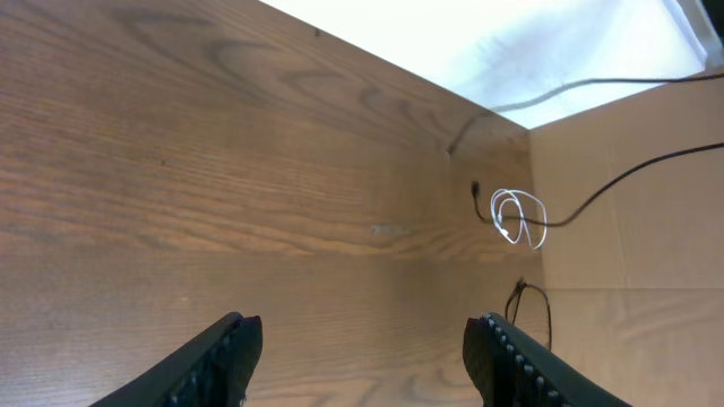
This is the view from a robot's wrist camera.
camera depth of the spot at (114, 52) (m): 0.388
more remote of the spot at (680, 235) and the spot at (350, 129): spot at (680, 235)
the spot at (550, 71) depth from viewpoint (m): 0.709
farther from camera (the spot at (577, 121) vs the spot at (689, 205)): spot at (577, 121)
viewer distance to the spot at (303, 53) (m): 0.546
real distance the spot at (114, 52) to the spot at (689, 205) (m): 0.951
3D distance between the spot at (350, 129) and the spot at (550, 71) (m): 0.429
